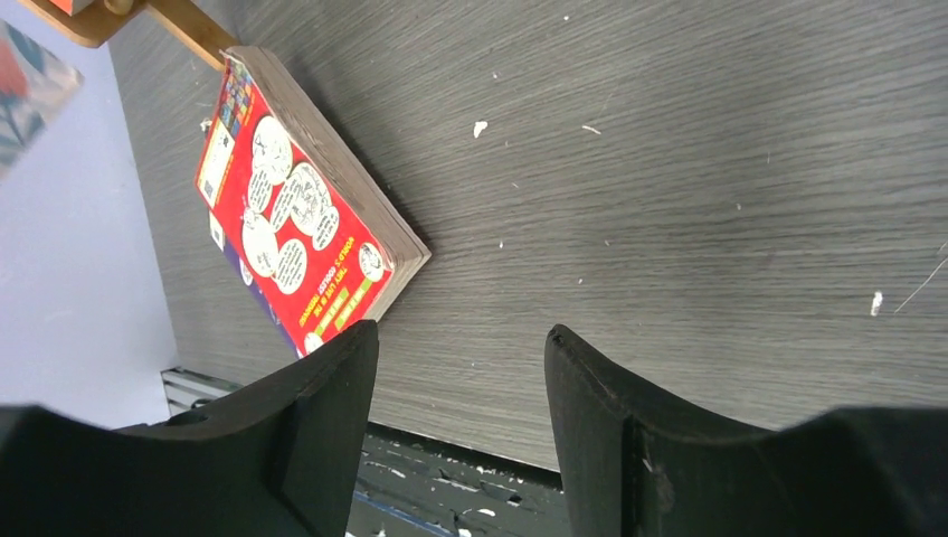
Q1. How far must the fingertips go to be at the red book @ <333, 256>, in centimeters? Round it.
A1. 17 centimeters

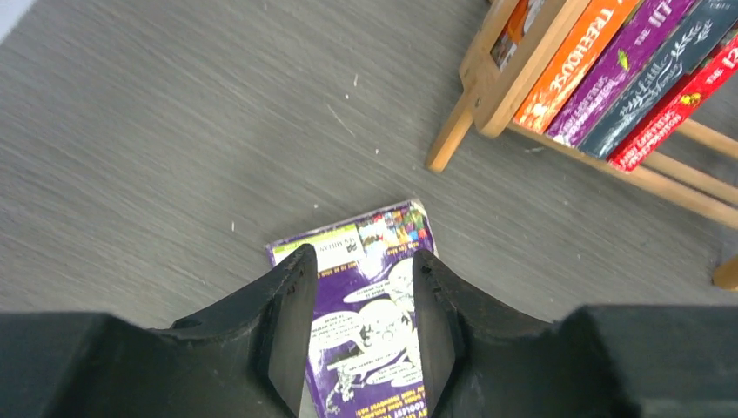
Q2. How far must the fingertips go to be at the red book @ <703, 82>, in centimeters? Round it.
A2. 22 centimeters

